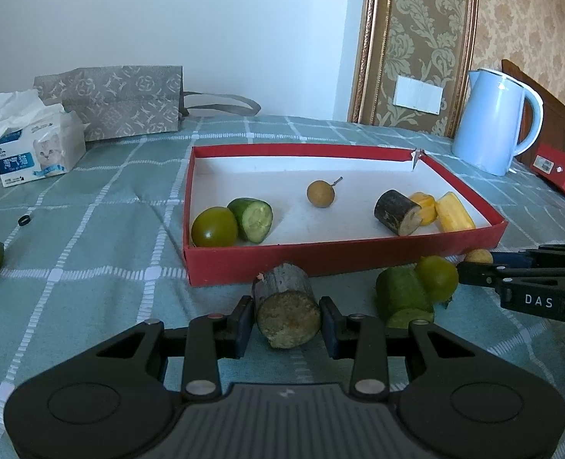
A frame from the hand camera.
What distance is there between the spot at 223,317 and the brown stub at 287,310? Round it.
0.04 meters.
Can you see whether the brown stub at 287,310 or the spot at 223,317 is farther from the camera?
The brown stub at 287,310.
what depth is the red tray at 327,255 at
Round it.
0.19 meters.
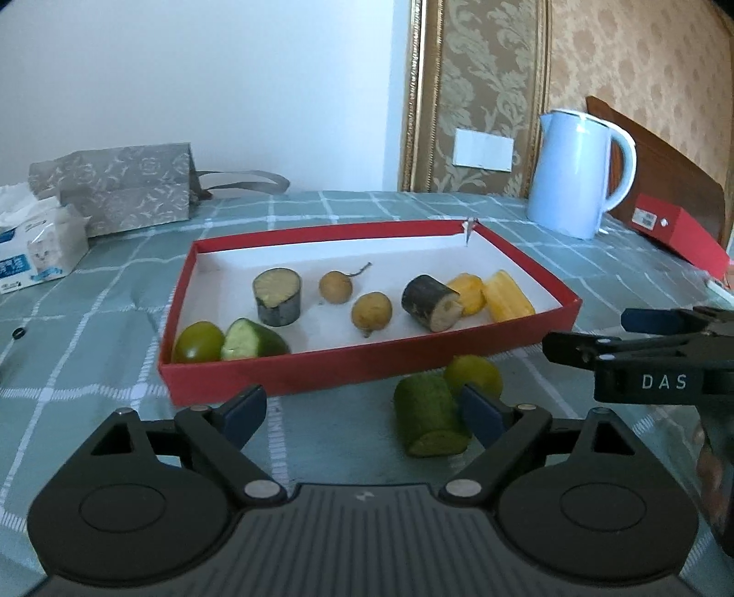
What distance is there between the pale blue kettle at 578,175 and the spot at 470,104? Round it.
0.32 meters.
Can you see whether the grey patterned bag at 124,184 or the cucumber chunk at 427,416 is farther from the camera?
The grey patterned bag.
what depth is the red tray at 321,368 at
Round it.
0.19 meters.
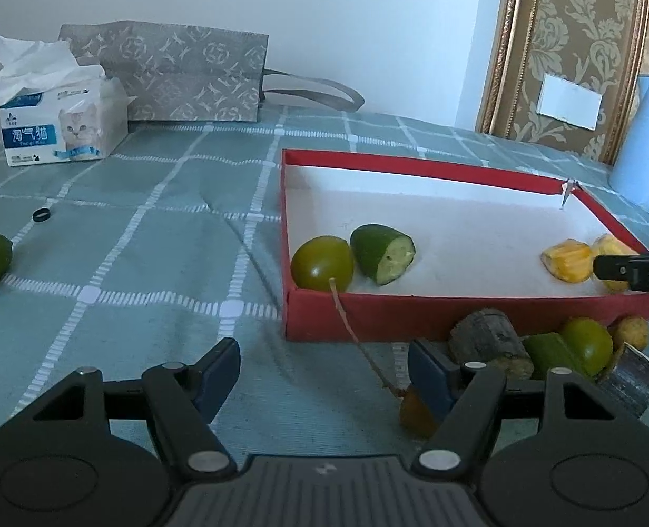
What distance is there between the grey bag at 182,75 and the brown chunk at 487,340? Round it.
0.46 meters.
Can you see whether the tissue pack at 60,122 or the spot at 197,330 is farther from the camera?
The tissue pack at 60,122.
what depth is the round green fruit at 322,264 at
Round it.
0.20 meters.
